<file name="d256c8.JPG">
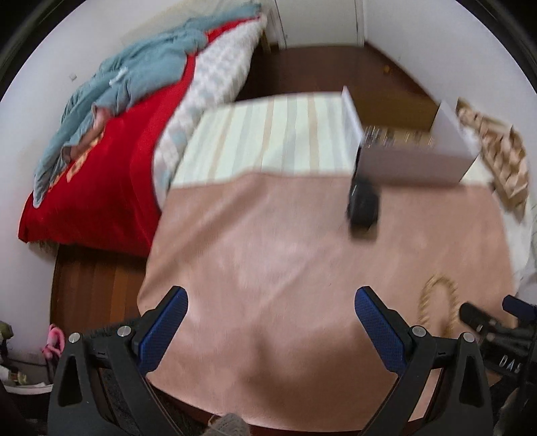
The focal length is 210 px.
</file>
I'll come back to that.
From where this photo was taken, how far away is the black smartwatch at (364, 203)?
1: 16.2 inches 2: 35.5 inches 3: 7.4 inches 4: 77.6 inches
3

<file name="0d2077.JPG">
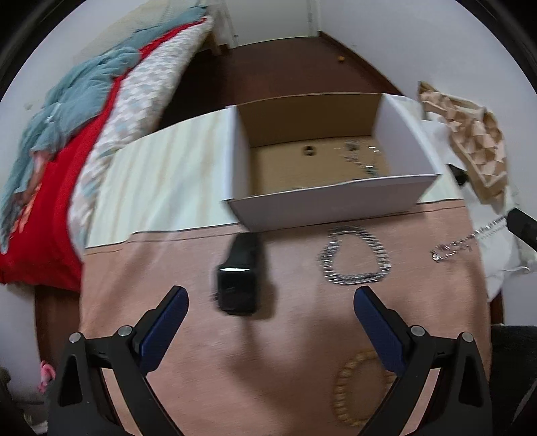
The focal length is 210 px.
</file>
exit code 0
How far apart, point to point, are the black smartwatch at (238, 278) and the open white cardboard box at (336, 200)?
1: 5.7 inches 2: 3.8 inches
2

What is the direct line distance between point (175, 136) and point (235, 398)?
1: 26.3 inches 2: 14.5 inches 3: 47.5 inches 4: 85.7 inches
2

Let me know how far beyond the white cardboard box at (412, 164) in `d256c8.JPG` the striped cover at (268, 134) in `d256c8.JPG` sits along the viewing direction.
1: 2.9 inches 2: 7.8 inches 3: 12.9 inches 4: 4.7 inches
4

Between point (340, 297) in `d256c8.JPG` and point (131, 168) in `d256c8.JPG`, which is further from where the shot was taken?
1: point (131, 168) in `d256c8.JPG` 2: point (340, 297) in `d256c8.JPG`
1

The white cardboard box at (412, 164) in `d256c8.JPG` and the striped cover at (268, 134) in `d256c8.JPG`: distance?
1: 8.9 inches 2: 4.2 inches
1

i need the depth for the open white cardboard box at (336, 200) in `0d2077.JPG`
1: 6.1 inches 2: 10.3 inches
1

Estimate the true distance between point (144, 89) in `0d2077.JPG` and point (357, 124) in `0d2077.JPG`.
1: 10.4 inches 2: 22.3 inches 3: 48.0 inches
2

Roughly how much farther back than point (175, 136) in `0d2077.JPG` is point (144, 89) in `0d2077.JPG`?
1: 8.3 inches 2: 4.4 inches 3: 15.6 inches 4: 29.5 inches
2

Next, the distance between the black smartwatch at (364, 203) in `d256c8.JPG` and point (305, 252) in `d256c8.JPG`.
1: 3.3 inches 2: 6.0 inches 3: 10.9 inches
1

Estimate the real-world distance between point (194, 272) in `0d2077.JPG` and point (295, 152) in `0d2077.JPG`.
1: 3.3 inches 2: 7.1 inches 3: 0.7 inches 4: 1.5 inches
2

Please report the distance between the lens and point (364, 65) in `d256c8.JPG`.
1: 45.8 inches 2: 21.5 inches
1

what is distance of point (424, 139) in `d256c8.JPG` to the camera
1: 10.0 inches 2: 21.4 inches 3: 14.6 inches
1

